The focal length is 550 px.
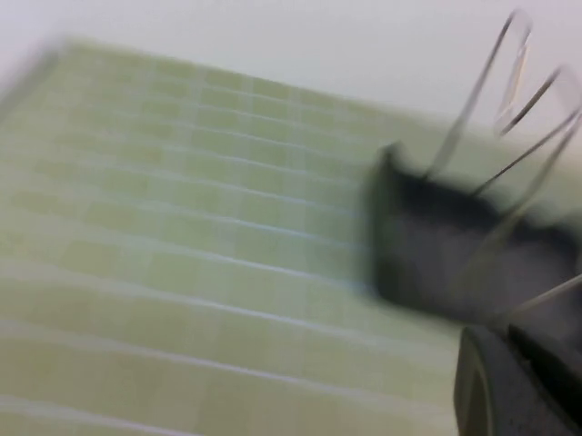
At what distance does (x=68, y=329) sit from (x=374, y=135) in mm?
354

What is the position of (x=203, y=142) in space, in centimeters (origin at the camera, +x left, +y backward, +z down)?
(7.2, -46.7, -7.1)

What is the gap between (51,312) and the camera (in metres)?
0.29

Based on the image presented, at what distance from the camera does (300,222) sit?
405 mm

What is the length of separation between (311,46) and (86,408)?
41.7 centimetres

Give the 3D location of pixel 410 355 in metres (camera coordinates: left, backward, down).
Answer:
(-0.073, -0.329, 0.078)

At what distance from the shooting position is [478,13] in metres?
0.53

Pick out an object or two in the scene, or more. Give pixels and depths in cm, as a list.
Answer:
- rack (455, 245): 43.3 cm

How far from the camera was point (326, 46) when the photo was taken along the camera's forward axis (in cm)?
55.3

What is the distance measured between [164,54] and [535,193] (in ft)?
1.28

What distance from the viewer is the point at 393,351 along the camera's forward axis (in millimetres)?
328

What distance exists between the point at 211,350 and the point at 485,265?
0.23 metres

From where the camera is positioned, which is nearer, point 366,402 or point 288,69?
point 366,402

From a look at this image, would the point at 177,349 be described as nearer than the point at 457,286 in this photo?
Yes

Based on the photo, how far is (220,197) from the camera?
407 mm

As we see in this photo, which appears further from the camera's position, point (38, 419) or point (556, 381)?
point (38, 419)

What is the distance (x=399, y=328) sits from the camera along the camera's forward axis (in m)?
0.34

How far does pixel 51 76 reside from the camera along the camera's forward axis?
51.0 centimetres
